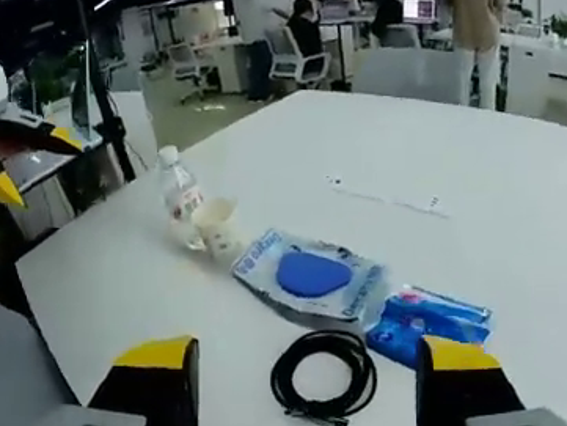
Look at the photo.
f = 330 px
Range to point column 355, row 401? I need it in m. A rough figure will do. Approximately 0.29 metres
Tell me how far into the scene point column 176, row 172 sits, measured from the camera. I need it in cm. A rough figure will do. Approximately 49 centimetres
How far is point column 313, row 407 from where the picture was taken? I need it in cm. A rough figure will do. Approximately 30 centimetres
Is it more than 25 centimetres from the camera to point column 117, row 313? Yes
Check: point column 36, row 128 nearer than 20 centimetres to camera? No
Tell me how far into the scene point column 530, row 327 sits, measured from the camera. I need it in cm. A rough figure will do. Approximately 31 centimetres
